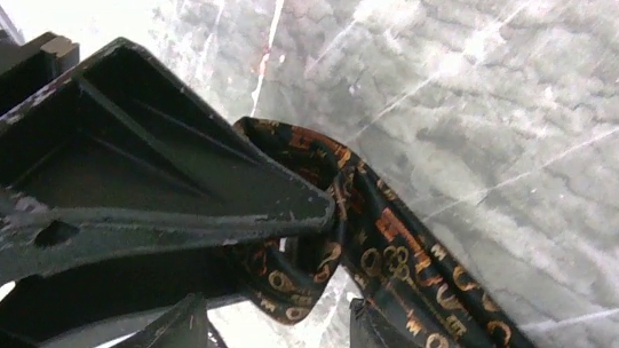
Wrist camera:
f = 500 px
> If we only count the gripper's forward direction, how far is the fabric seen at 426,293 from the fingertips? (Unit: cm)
0.8
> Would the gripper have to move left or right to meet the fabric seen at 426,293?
right
